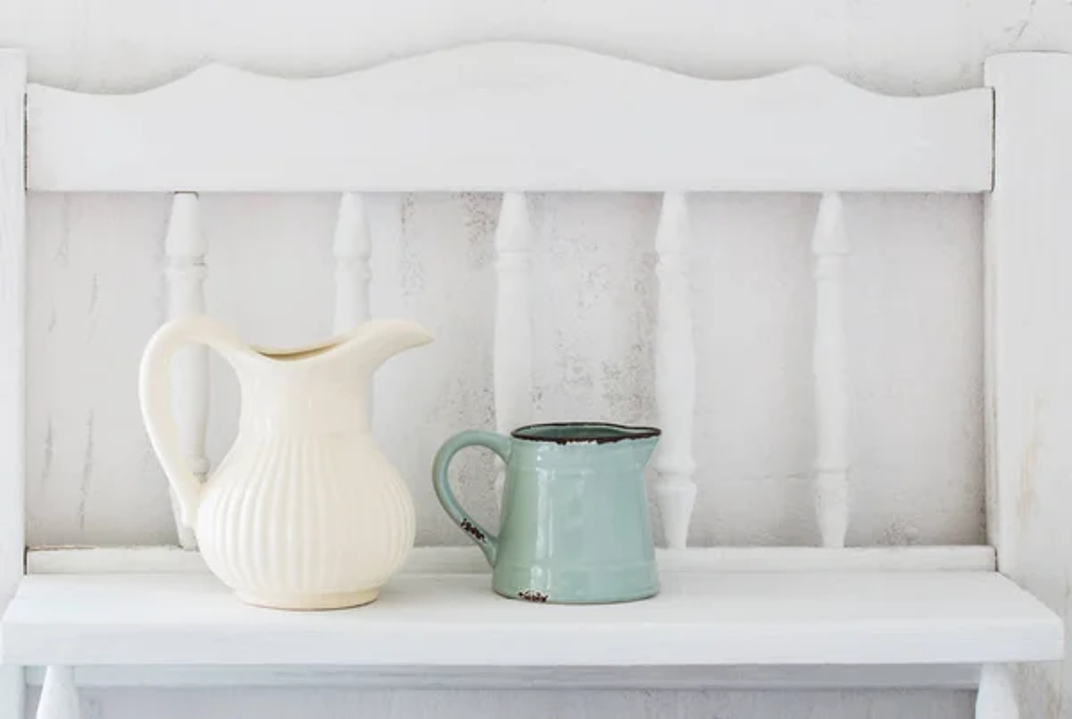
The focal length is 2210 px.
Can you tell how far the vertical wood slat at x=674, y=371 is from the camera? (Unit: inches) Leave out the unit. 72.4
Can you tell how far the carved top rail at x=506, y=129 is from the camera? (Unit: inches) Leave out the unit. 71.8
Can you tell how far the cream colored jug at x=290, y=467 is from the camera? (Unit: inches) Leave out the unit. 65.8
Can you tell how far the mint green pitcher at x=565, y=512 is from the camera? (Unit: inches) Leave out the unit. 66.9
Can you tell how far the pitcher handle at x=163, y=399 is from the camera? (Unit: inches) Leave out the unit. 66.9
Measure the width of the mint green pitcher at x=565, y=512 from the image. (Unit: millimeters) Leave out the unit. 156
